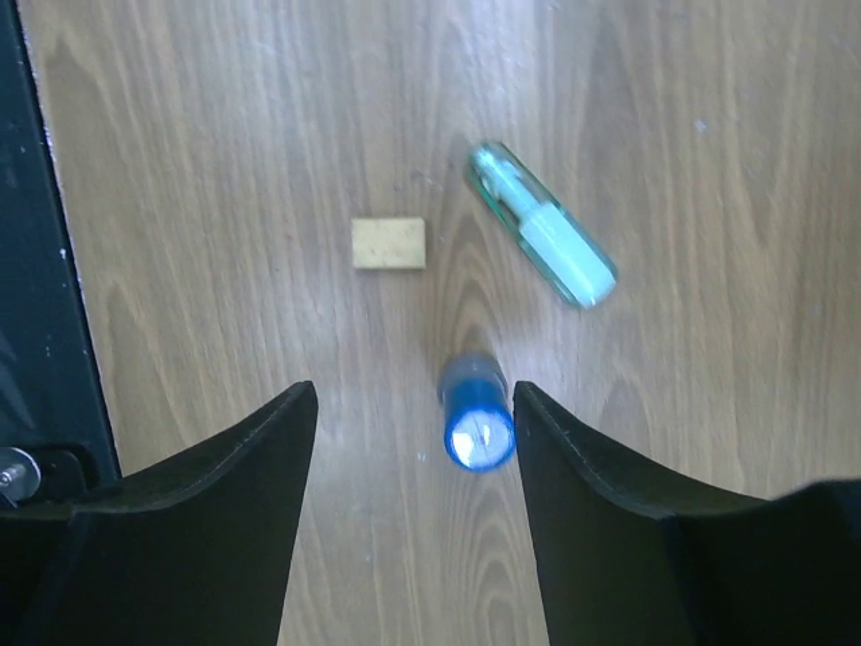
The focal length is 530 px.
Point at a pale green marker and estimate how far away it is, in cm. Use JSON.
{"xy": [557, 245], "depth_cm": 23.0}
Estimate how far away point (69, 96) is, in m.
0.233
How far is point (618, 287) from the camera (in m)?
0.247
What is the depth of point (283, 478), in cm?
11.5
